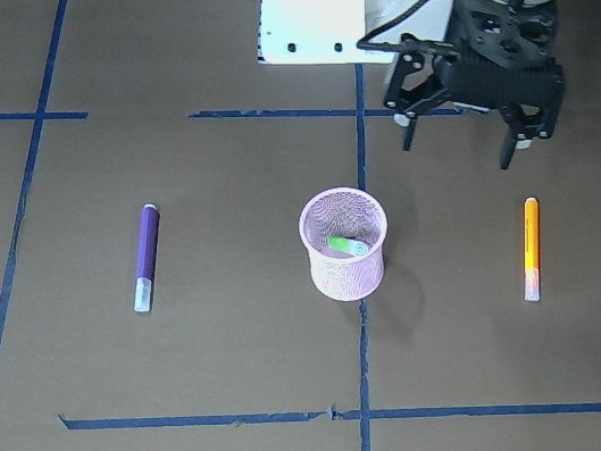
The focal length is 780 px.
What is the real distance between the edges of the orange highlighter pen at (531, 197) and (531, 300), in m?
0.131
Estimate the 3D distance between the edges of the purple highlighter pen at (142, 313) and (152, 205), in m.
0.132
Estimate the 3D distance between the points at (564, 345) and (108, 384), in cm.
49.7
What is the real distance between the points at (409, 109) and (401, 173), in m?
0.294
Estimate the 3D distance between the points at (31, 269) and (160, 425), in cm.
24.6
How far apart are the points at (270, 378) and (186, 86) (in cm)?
41.8
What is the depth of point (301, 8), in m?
1.047
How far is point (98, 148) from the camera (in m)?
0.957
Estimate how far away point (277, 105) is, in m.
0.994
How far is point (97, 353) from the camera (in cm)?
84.8
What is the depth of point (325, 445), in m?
0.815
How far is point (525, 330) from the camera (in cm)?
88.4
